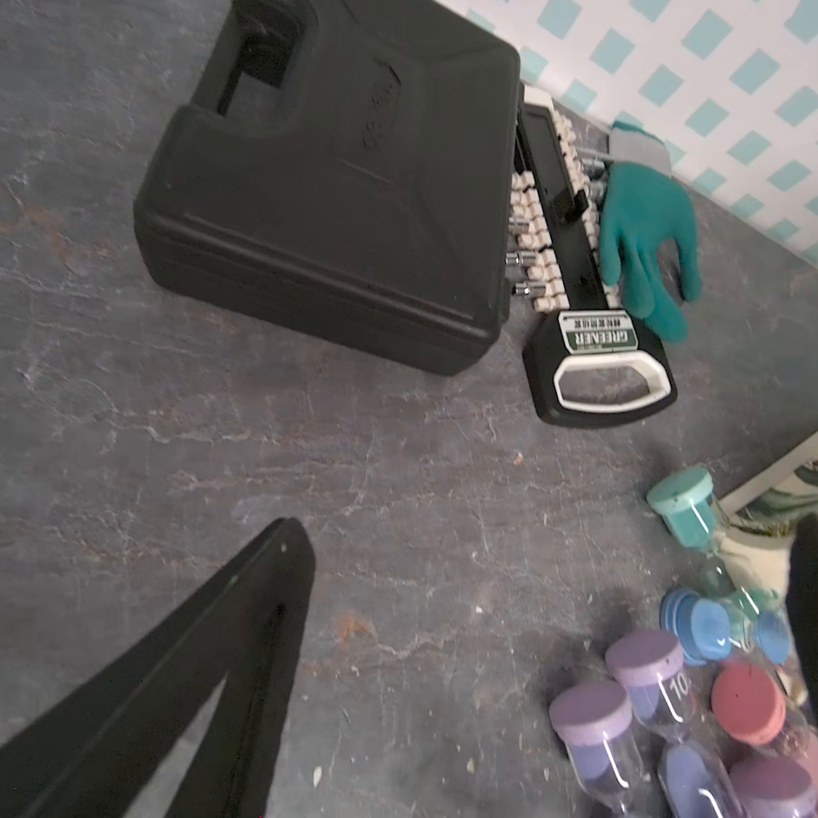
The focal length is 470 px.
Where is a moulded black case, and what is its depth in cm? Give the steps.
Position in the image: (328, 217)
Opposite edges: (188, 104), (508, 204)
Size in pixels = √((508 - 188)² + (204 - 104)²) = 335 px
Actual size ≈ 18.7 cm
Depth = focal length · actual size / size in pixels = 470 · 18.7 / 335 = 26.2 cm
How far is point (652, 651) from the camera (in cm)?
27.2
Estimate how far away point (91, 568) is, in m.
0.210
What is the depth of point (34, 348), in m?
0.231
